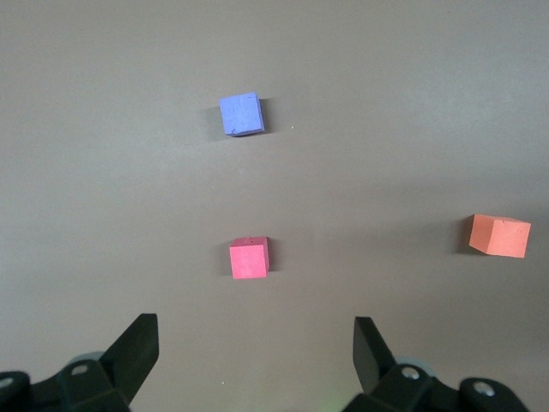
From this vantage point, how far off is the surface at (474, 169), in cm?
About 58.8 centimetres

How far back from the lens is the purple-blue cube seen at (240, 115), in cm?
About 53.9 centimetres

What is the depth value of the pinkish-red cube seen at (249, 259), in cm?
About 57.3 centimetres

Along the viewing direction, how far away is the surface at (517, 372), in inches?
About 25.2 inches

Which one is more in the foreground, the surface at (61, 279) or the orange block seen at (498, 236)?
The orange block seen at (498, 236)

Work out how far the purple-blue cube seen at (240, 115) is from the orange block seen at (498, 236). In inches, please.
About 18.5 inches

